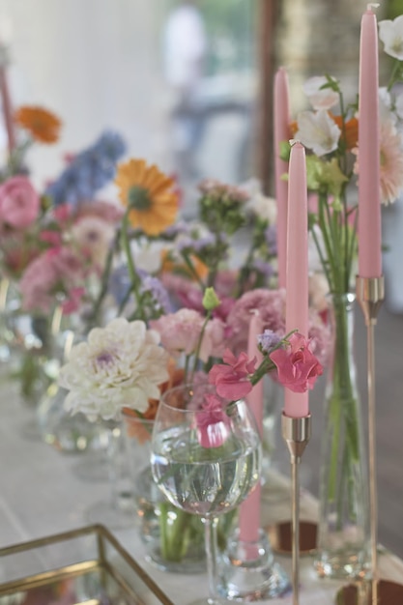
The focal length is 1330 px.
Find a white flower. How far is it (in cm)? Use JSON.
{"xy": [114, 370], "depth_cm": 114.8}
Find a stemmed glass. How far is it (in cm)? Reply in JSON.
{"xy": [205, 462], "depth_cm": 107.1}
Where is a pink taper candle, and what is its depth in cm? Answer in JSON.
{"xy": [298, 268], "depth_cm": 102.7}
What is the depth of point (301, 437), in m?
1.06
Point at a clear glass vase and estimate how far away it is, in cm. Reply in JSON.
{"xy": [343, 460], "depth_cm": 122.5}
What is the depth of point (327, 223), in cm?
123.4
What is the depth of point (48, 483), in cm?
149.0
